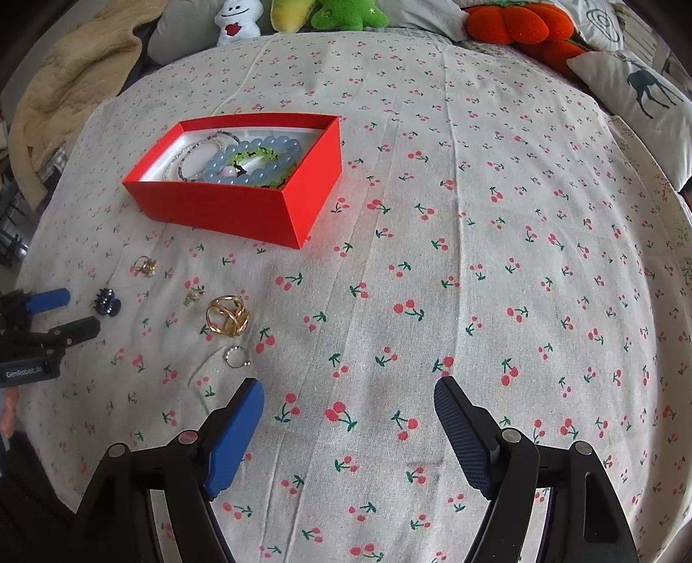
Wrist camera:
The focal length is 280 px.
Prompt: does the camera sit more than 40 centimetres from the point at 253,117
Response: No

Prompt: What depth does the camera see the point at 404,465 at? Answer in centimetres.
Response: 12.1

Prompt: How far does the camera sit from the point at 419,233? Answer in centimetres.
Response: 18.9

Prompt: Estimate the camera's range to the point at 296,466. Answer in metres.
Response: 0.121

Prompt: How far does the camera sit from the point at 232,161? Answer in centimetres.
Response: 18.5

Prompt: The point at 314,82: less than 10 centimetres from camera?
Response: No

